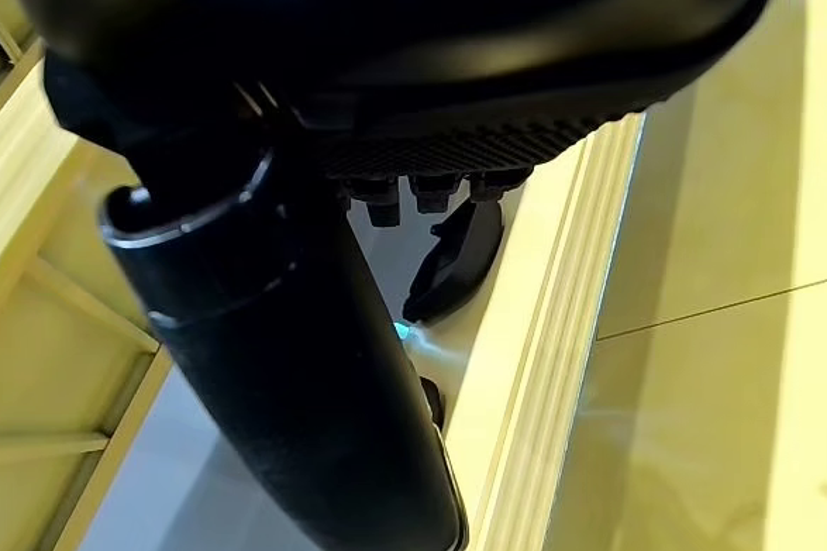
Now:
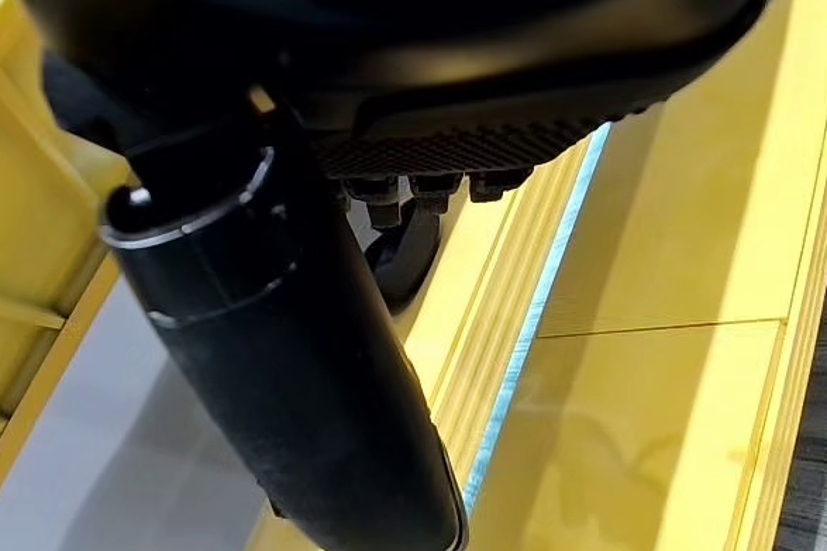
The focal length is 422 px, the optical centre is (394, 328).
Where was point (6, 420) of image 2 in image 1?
[107, 439]
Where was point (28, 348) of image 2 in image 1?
[130, 368]
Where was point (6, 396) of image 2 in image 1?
[108, 417]
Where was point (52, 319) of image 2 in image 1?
[151, 339]
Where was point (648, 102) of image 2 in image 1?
on the gripper
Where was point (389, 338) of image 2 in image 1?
on the gripper
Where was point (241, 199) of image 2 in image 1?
on the gripper
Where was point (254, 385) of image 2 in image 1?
on the gripper
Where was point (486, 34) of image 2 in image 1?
on the gripper
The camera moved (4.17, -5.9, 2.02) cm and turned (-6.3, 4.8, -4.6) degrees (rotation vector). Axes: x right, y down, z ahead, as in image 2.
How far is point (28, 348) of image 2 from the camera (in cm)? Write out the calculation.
Same point in image 1: (130, 368)
Lens distortion: small
Corrected for the turn = (130, 368) rotated by (6.3, -4.8, 4.6) degrees = (78, 299)
Shift in x = 78 - 28 = 50 px
Pixels from centre = 78 - 394 = -316 px
Depth = (focal length * move right - pixels from centre * move ahead) / shift = (422 * 4.17 - (-316) * 2.02) / 50 = (1759.74 - (-638.32)) / 50 = 2398.06 / 50 = 48.0 cm
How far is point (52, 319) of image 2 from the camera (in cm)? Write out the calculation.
Same point in image 1: (151, 339)
Lens distortion: small
Corrected for the turn = (151, 339) rotated by (6.3, -4.8, 4.6) degrees = (102, 270)
Shift in x = 102 - 52 = 50 px
Pixels from centre = 102 - 394 = -292 px
Depth = (focal length * move right - pixels from centre * move ahead) / shift = (422 * 4.17 - (-292) * 2.02) / 50 = (1759.74 - (-589.84)) / 50 = 2349.58 / 50 = 47.0 cm
